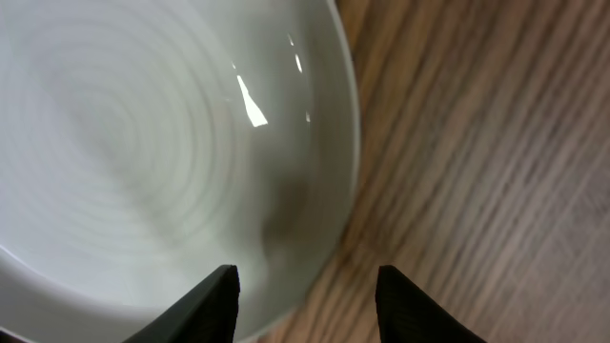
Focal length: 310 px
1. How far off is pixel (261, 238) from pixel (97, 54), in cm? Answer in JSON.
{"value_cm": 8.7}
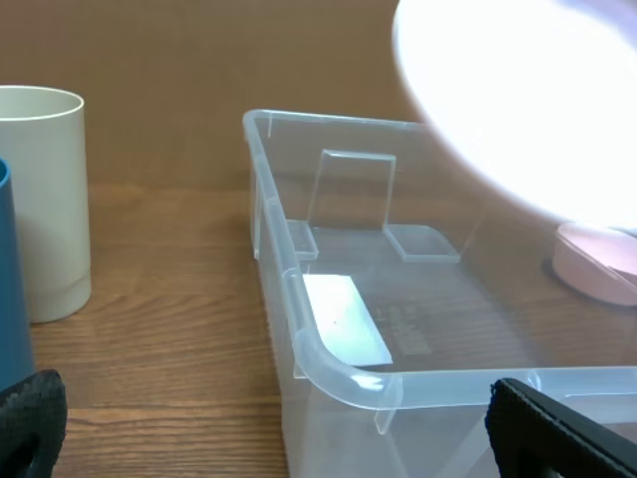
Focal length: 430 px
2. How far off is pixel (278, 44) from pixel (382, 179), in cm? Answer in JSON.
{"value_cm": 21.3}
